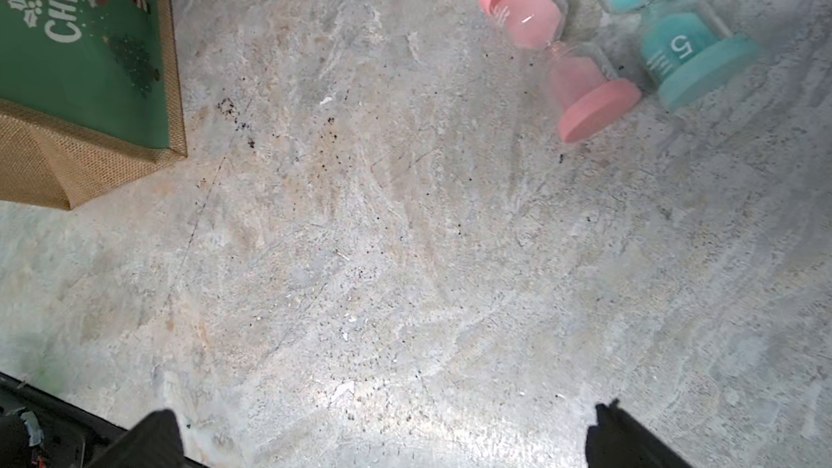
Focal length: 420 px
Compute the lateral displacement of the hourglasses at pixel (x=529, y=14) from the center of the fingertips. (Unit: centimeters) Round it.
For the hourglasses at pixel (x=529, y=14): 9 centimeters to the right.
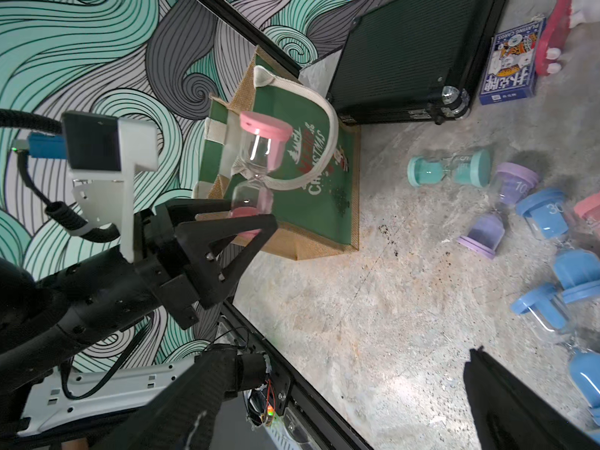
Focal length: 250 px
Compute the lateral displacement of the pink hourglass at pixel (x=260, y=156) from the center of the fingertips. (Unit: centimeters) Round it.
For the pink hourglass at pixel (x=260, y=156): 7 centimeters to the left.
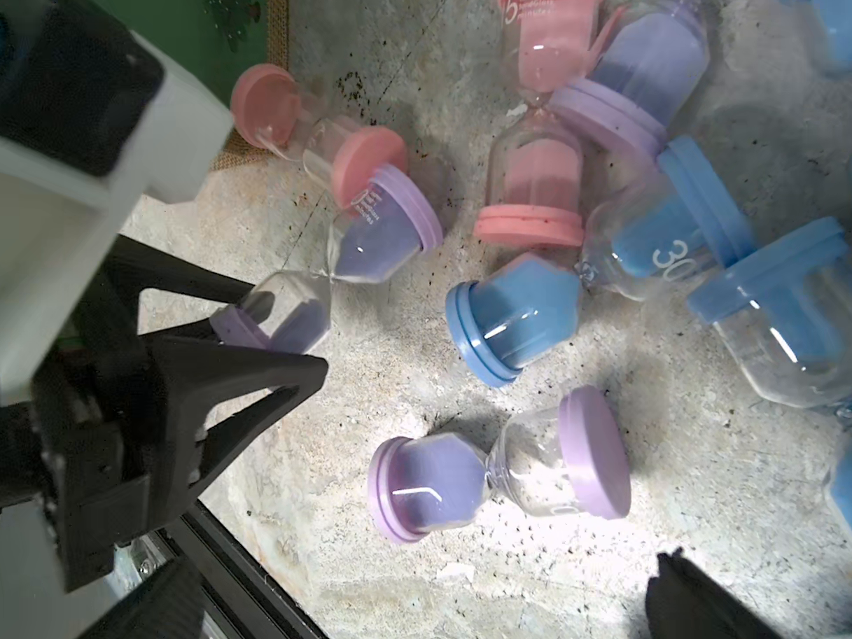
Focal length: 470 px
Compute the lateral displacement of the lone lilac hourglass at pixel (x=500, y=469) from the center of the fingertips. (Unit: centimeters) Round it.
For the lone lilac hourglass at pixel (x=500, y=469): 3 centimeters to the right.
